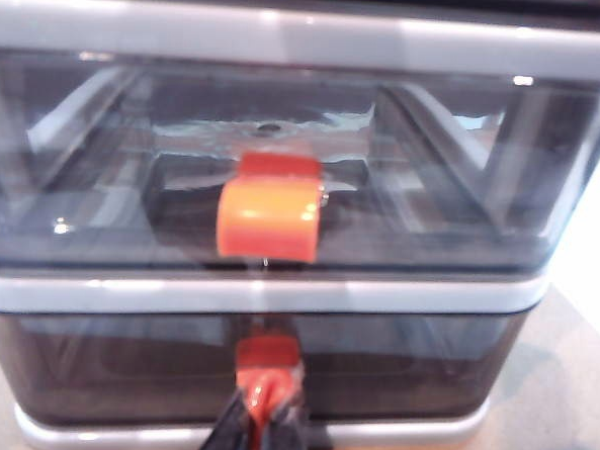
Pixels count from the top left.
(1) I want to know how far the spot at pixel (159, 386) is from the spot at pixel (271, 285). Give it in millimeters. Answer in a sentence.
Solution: The estimated distance from the spot at pixel (271, 285) to the spot at pixel (159, 386) is 47 millimeters.
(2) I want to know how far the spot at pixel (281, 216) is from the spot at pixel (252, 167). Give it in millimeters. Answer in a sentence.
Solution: The estimated distance from the spot at pixel (252, 167) to the spot at pixel (281, 216) is 15 millimeters.
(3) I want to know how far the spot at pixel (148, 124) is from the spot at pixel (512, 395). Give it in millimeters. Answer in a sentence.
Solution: The estimated distance from the spot at pixel (512, 395) to the spot at pixel (148, 124) is 130 millimeters.
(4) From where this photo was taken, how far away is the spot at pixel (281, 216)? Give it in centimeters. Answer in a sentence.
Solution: Looking through the camera, the spot at pixel (281, 216) is about 9 centimeters away.
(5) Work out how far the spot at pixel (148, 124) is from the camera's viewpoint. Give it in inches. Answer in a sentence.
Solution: The spot at pixel (148, 124) is at a depth of 4 inches.
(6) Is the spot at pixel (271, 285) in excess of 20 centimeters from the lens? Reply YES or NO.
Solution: NO.
